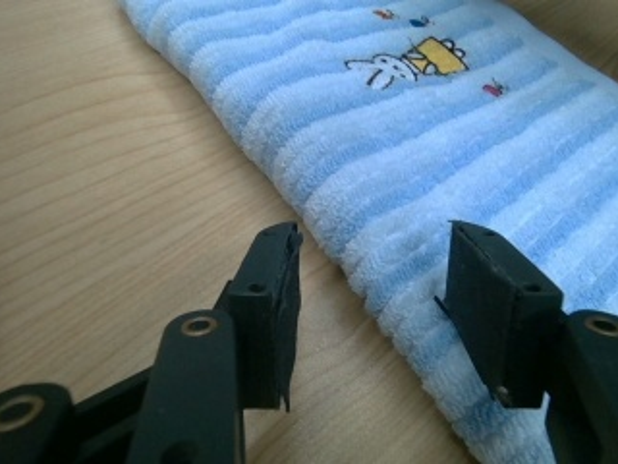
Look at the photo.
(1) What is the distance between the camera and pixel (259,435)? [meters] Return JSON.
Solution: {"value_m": 0.104}
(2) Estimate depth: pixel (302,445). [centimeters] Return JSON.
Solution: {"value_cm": 10.3}
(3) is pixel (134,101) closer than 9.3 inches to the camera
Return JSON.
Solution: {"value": true}
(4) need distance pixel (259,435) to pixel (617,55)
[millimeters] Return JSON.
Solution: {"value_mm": 239}
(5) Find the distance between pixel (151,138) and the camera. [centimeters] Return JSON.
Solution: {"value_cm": 15.5}
